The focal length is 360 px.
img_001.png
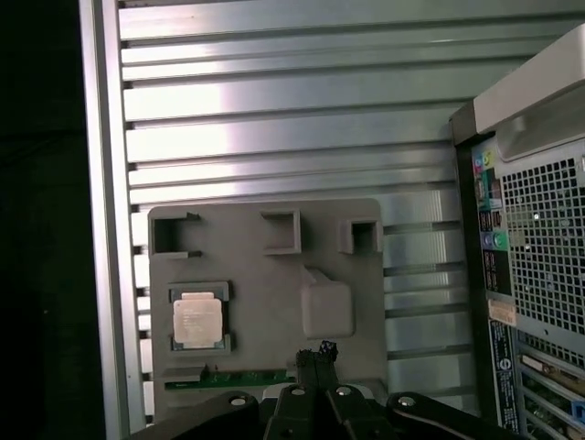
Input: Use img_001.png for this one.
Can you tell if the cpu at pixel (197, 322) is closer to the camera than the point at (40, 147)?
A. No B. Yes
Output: B.
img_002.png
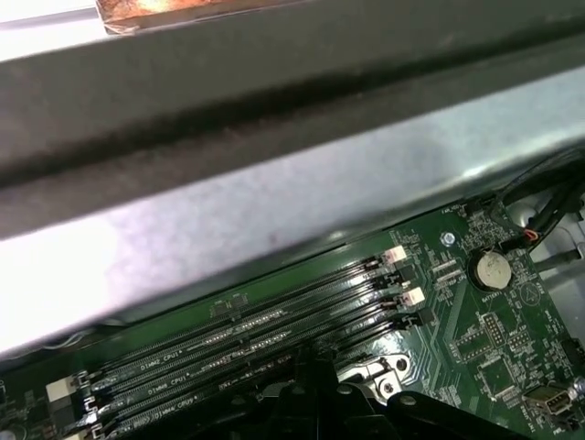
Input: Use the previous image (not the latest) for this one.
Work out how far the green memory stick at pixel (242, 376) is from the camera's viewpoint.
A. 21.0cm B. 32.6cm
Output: B.
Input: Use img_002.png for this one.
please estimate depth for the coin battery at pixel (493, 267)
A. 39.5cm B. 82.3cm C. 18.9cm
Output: C.
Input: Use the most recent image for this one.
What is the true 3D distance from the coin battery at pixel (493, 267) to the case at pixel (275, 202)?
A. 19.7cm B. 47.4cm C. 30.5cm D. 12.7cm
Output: A.
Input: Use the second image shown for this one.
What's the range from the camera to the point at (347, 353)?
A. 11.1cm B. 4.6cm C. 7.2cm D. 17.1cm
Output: D.
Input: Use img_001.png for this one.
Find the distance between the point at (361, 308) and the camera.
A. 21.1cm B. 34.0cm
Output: B.
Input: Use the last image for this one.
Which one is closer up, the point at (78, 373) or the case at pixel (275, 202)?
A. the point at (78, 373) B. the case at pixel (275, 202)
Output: B.
